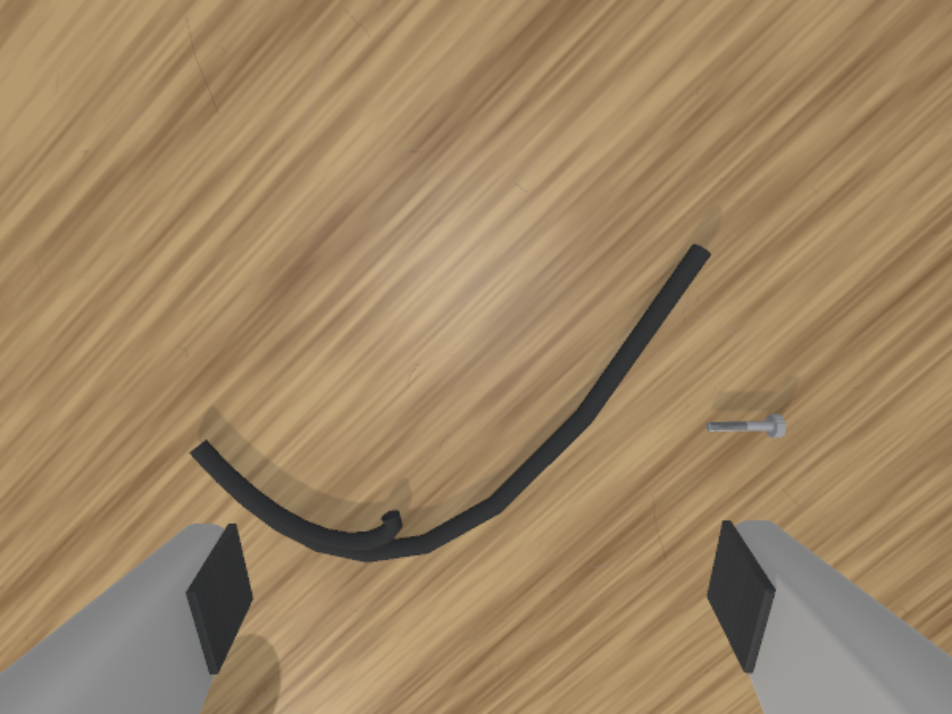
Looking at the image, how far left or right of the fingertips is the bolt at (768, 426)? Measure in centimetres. Around 8.8cm right.
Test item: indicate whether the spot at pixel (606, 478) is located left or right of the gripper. For the spot at pixel (606, 478), it's right.
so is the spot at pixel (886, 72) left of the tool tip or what nope
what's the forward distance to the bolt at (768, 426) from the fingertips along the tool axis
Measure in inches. Roughly 3.0in ahead of the tips.
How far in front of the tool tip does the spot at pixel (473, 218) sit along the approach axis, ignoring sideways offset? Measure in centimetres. The spot at pixel (473, 218) is 9.0cm ahead.
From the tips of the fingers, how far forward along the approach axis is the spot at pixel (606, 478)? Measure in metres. Looks like 0.075m.
